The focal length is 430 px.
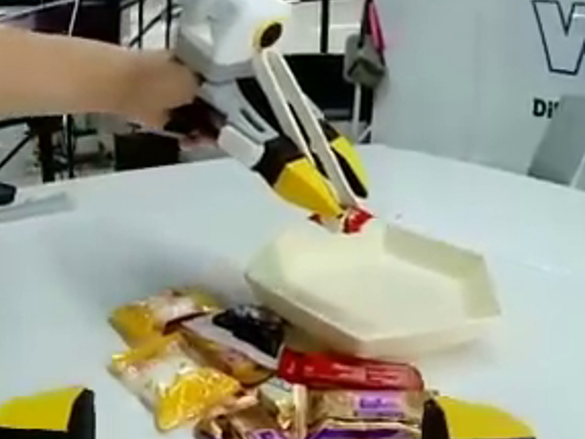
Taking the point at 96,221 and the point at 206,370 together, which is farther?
the point at 96,221

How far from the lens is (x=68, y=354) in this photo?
253 millimetres

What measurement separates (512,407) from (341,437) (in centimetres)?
11.4

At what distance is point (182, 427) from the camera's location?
0.680 feet

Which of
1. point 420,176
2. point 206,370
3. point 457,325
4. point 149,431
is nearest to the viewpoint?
point 149,431

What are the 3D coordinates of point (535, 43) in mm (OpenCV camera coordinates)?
(1518, -1049, 2183)

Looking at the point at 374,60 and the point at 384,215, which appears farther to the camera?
the point at 374,60

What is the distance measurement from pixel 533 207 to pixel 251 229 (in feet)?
1.687

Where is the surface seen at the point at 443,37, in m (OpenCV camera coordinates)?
(0.994, -1.150, 2.478)

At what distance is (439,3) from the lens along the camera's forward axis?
2433 millimetres

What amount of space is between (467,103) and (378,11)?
34.83 inches

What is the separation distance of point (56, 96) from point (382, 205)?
48.4 centimetres

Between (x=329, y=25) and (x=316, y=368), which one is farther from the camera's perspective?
(x=329, y=25)

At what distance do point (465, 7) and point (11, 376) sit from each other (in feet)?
9.463

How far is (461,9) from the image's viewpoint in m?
2.365

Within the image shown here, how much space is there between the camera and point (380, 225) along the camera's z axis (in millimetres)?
448

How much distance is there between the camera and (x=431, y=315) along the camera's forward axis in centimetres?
33.0

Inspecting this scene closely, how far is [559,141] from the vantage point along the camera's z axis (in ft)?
4.579

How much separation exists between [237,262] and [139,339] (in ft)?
0.534

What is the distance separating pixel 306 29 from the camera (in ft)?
12.545

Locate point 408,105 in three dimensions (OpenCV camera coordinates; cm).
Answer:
(78.0, -74.7, 271.4)

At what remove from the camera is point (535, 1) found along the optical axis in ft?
6.903

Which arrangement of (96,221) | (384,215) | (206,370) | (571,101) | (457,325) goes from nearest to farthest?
(206,370), (457,325), (96,221), (384,215), (571,101)
